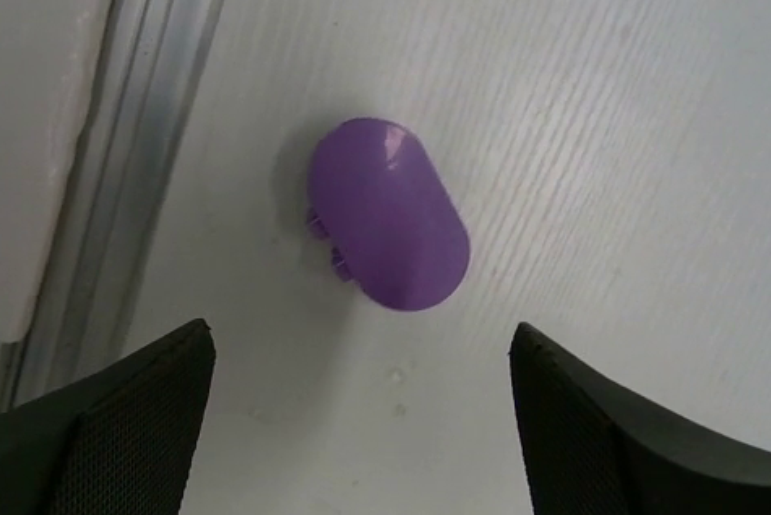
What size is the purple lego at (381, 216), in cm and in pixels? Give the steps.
Real size ≈ 6.2 cm
Opposite edges: (334, 130), (431, 306)
Size in the image = √((431 - 334)² + (306 - 130)²) = 201 px
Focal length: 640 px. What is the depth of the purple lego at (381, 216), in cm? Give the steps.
Depth = focal length · real size / size in the image = 640 · 6.2 / 201 = 19.7 cm
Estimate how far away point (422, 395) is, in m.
0.243
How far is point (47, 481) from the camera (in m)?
0.079
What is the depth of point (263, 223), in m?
0.224
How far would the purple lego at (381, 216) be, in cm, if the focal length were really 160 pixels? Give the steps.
Depth = focal length · real size / size in the image = 160 · 6.2 / 201 = 4.9 cm
